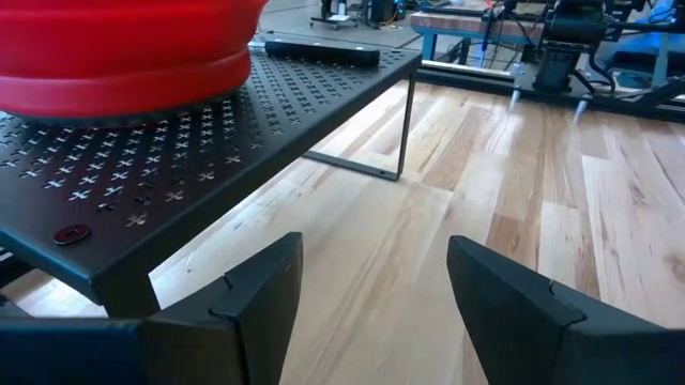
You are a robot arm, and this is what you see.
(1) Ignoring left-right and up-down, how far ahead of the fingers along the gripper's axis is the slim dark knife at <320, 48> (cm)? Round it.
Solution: approximately 23 cm
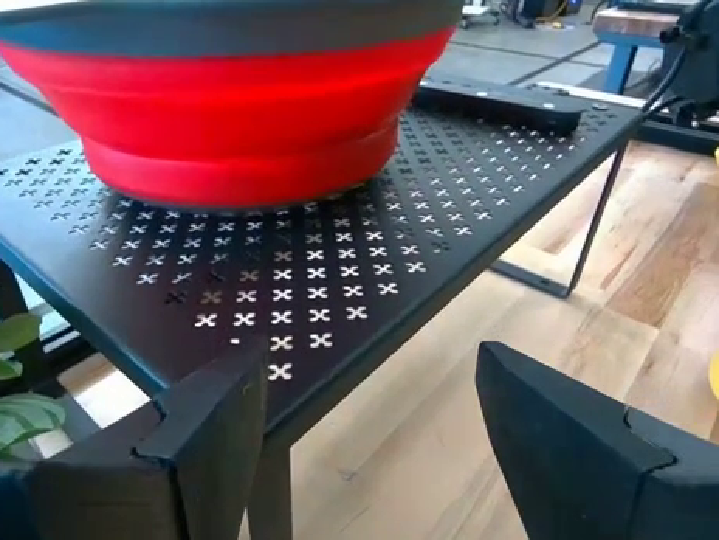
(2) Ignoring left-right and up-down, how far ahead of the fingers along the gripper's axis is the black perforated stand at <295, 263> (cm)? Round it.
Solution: approximately 8 cm
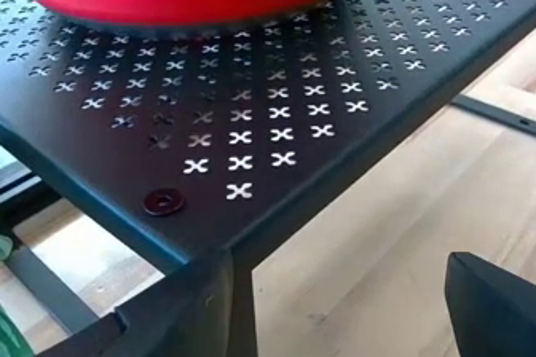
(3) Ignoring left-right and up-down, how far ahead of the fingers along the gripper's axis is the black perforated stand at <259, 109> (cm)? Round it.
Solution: approximately 6 cm
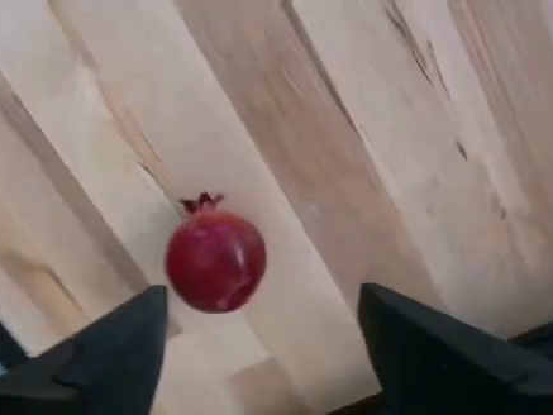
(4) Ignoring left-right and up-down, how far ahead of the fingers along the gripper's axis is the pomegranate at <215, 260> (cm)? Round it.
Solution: approximately 7 cm
